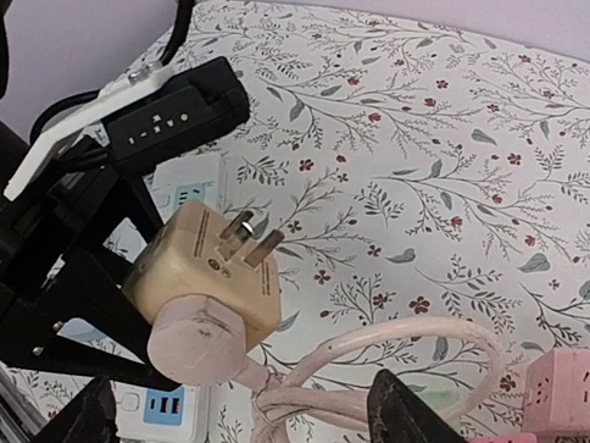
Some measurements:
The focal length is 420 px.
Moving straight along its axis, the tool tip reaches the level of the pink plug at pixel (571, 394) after 5.0 centimetres.
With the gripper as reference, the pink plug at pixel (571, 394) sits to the right.
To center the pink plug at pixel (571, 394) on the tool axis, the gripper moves 22.6 centimetres right and 12.3 centimetres down.
